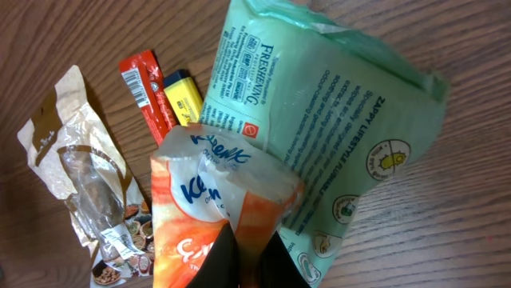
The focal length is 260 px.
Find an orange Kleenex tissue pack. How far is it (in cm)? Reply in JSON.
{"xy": [222, 184], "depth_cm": 7.8}
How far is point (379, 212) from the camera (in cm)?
19.3
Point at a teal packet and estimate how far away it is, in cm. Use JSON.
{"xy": [329, 102], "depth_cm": 7.5}
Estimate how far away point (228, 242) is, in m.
0.077
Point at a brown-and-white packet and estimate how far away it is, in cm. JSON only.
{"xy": [75, 159], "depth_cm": 25.6}
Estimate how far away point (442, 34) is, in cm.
14.7
